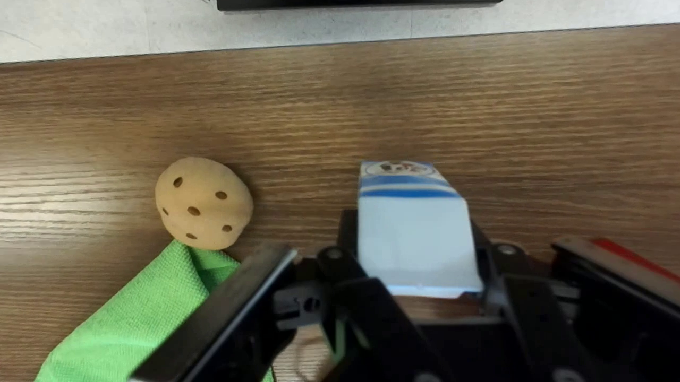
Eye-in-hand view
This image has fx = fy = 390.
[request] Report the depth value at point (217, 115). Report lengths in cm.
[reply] The depth is 22.2 centimeters.
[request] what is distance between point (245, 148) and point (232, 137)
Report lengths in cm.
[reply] They're about 0.9 centimeters apart.
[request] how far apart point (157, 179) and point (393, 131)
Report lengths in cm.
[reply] Estimated: 14.2 centimeters.
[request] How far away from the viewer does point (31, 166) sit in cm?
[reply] Around 23.8 centimeters.
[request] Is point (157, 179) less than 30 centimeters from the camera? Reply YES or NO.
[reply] YES
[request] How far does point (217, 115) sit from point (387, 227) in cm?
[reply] About 14.0 centimeters.
